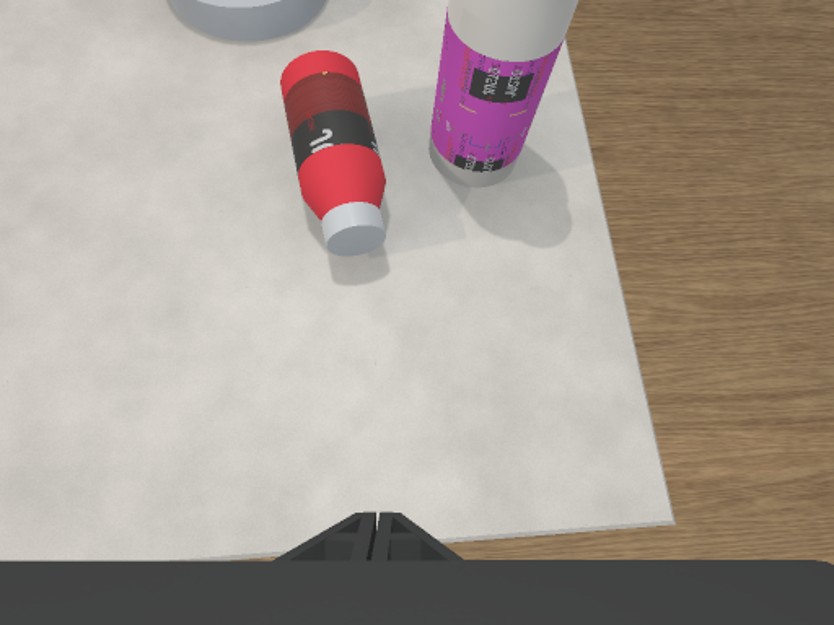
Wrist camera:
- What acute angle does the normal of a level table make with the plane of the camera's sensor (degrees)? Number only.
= 68
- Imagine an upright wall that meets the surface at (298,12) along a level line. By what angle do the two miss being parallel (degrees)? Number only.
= 0
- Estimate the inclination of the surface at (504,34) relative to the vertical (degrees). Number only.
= 2
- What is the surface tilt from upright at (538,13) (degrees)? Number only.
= 24
